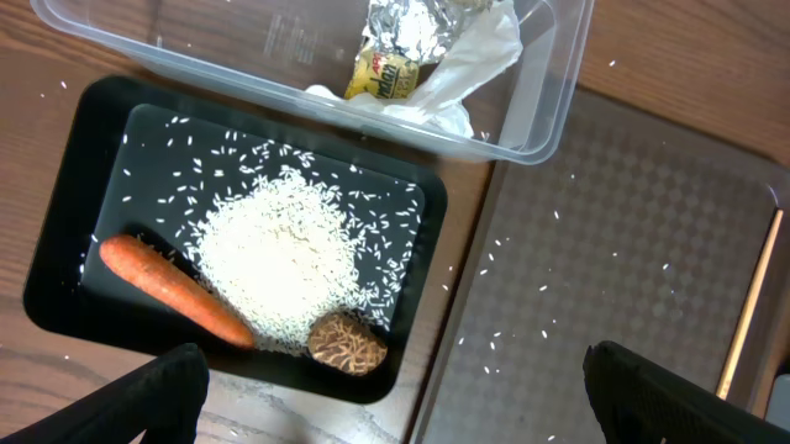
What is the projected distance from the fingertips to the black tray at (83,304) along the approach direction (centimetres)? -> 18.5 cm
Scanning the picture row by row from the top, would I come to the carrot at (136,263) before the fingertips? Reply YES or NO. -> YES
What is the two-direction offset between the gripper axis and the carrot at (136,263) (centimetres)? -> 19.5 cm left; 8.6 cm down
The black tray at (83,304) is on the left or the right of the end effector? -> Left
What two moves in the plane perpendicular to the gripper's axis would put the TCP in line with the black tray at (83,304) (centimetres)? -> 25.1 cm left; 12.6 cm down
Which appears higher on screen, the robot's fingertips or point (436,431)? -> The robot's fingertips
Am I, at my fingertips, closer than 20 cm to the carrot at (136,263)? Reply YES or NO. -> NO
